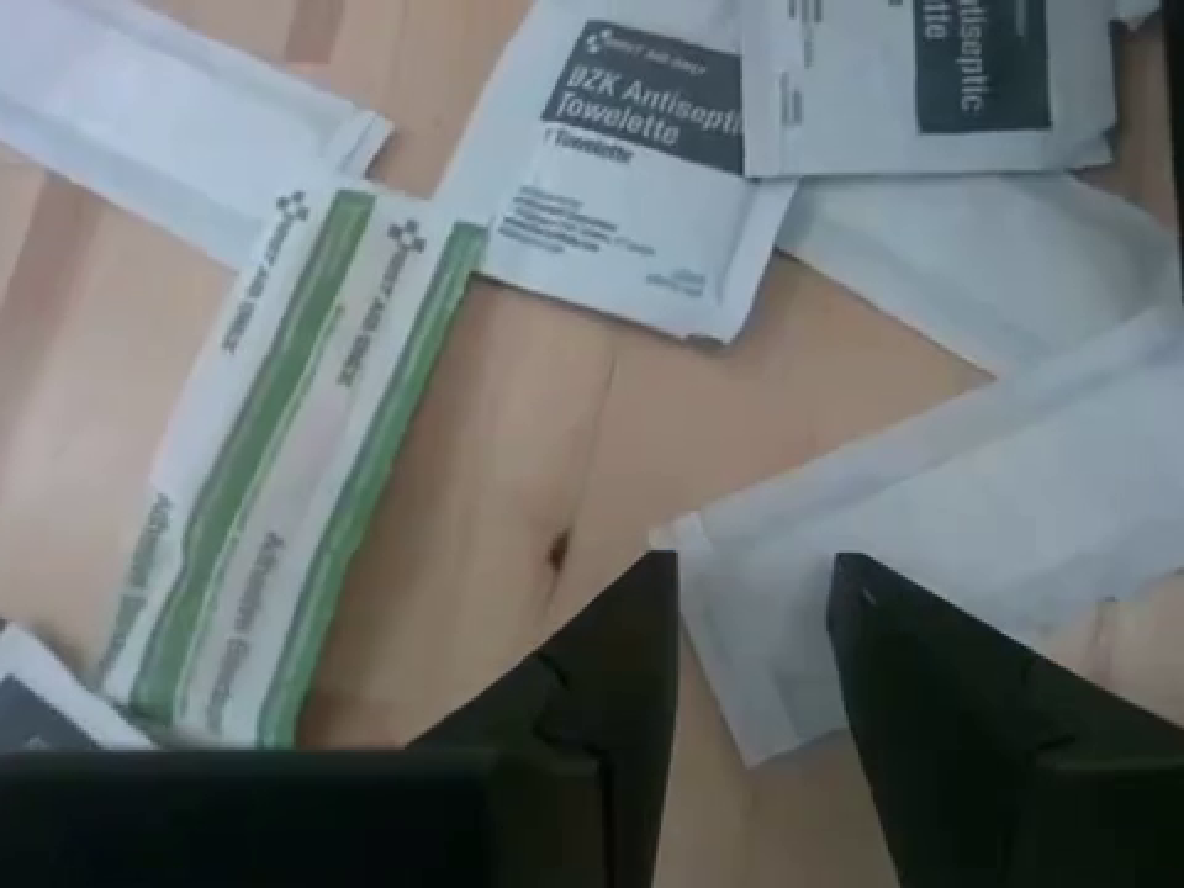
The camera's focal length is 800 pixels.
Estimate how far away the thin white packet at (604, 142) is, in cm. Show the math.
Physical span ≈ 5.0 cm
Edge pixels: (482, 99), (784, 207)
Span in pixels = sqrt((784 - 482)^2 + (207 - 99)^2) = 321 px
Distance = focal length * physical span / span in pixels = 800 * 5.0 / 321 = 12.5 cm
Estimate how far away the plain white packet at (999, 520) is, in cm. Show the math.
Physical span ≈ 3.2 cm
Edge pixels: (947, 404), (1048, 629)
Span in pixels = sqrt((1048 - 947)^2 + (629 - 404)^2) = 247 px
Distance = focal length * physical span / span in pixels = 800 * 3.2 / 247 = 10.4 cm
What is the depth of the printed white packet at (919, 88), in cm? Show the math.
Physical span ≈ 5.3 cm
Edge pixels: (743, 88), (1113, 88)
Span in pixels = 1113 - 743 = 370 px
Distance = focal length * physical span / span in pixels = 800 * 5.3 / 370 = 11.5 cm
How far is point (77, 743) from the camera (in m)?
0.110
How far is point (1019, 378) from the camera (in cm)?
10.8
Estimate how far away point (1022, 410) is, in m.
0.108
